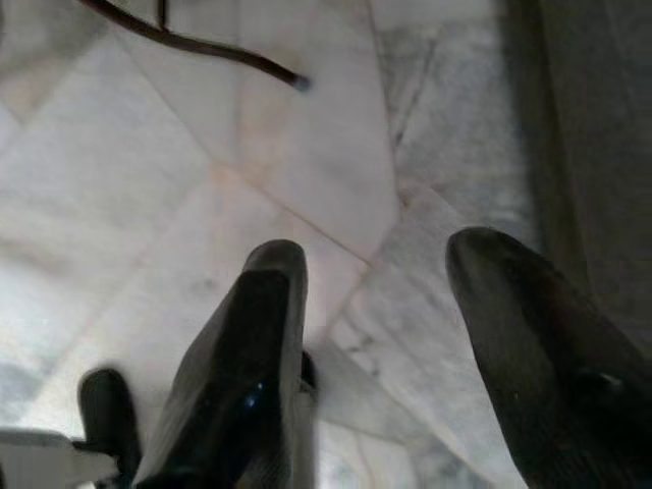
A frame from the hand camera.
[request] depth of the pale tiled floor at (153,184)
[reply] 70.2 cm
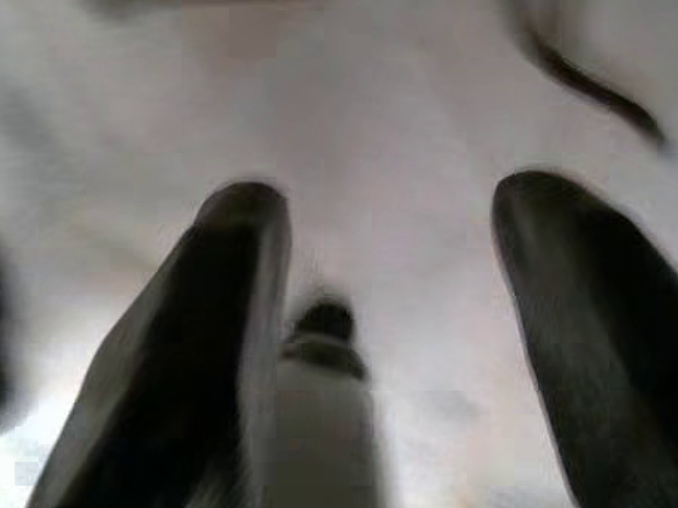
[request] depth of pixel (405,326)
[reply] 63.7 cm
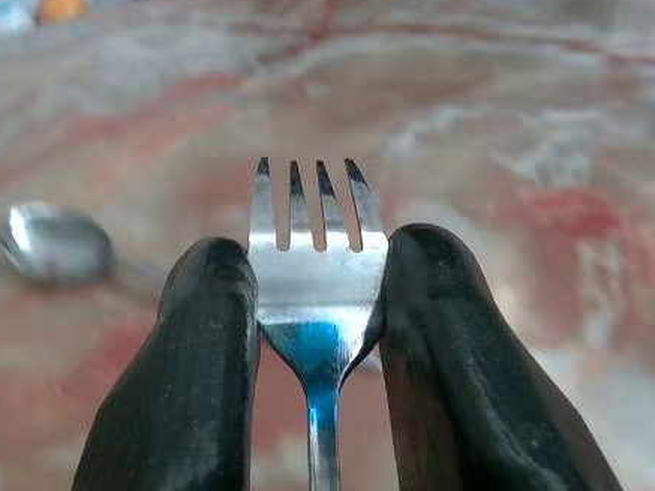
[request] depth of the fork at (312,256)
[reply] 10.5 cm
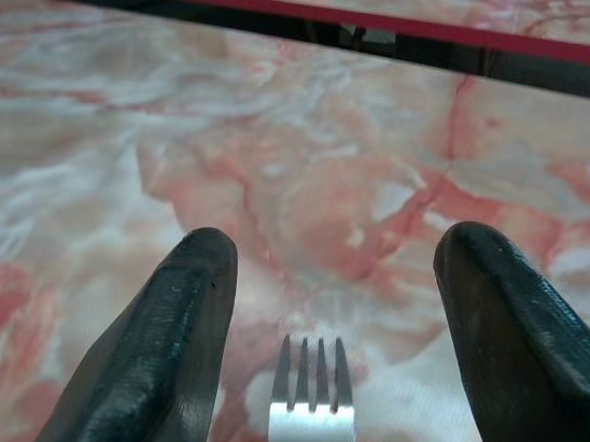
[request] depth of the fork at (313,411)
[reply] 13.4 cm
